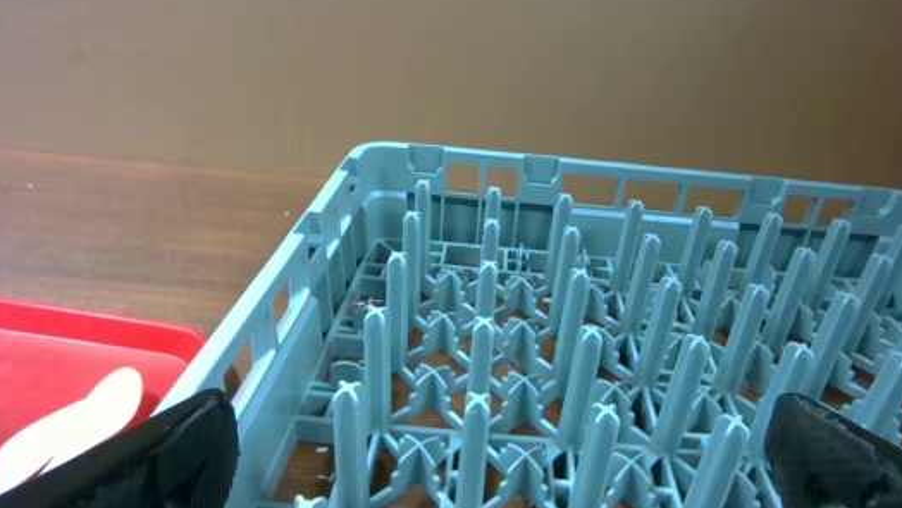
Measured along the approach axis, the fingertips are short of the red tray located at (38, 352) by 8 in.
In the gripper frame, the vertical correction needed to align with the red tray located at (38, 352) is 6 in down.
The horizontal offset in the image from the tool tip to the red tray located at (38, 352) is 11 in to the left.
